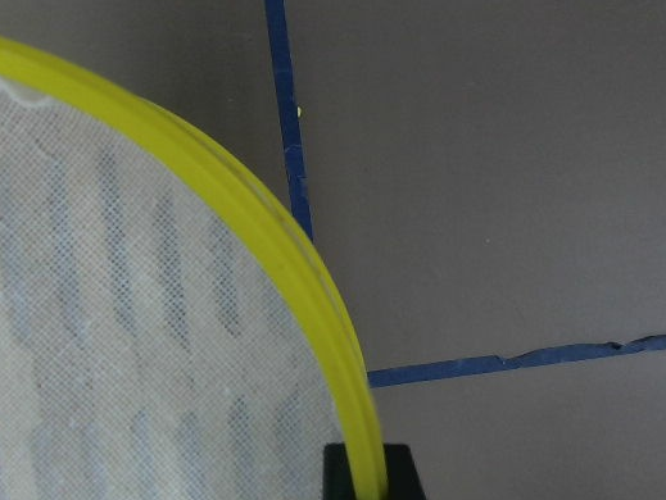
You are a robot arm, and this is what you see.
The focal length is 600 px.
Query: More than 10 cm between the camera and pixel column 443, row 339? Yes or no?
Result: Yes
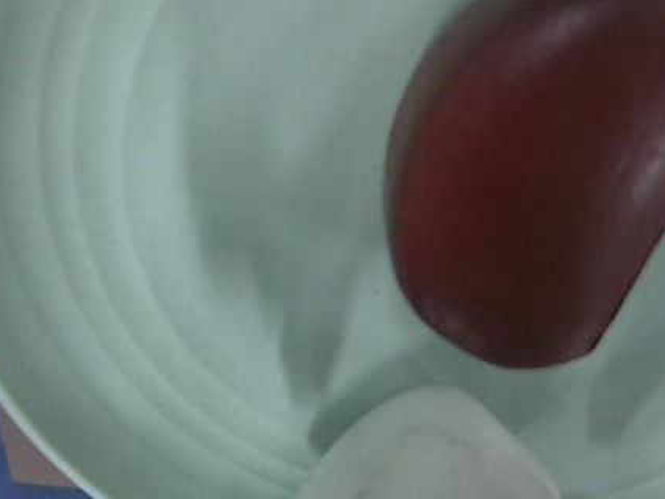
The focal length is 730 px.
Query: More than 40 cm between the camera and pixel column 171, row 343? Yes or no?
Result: No
